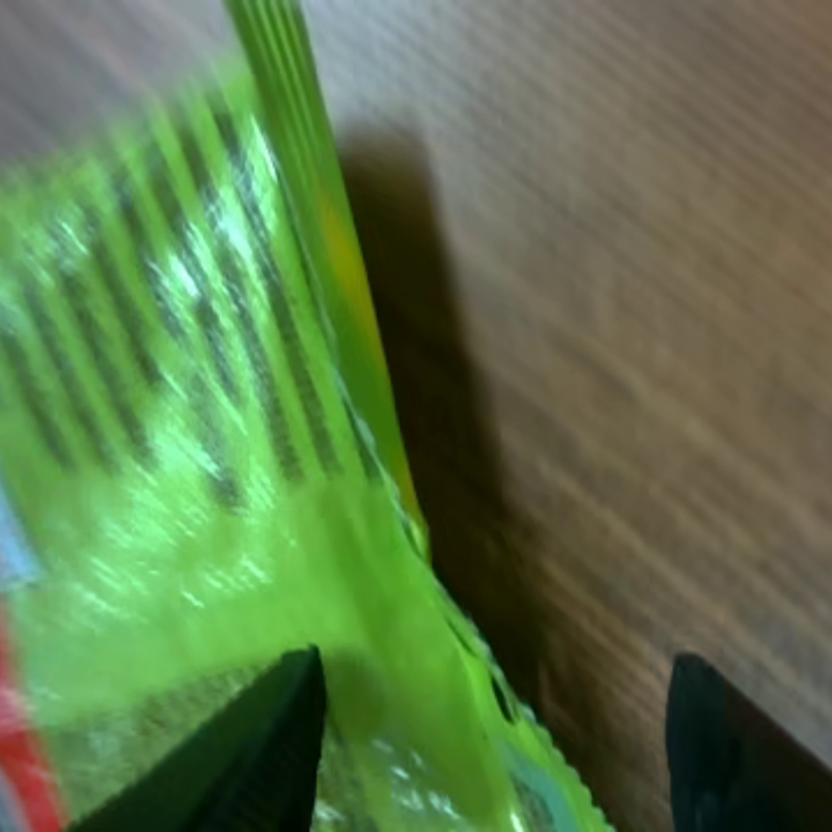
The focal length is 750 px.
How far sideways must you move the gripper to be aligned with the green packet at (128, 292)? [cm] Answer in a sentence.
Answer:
The arm's lateral step to align the jaws with the green packet at (128, 292) is 6 cm left.
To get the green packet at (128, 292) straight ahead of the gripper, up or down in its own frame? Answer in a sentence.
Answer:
In the gripper frame, pointing straight at the green packet at (128, 292) requires the gripper to move up.
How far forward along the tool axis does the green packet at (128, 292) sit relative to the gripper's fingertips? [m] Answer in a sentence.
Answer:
Counting only the direction the gripper points, the green packet at (128, 292) is ahead of the jaw tips by 0.04 m.
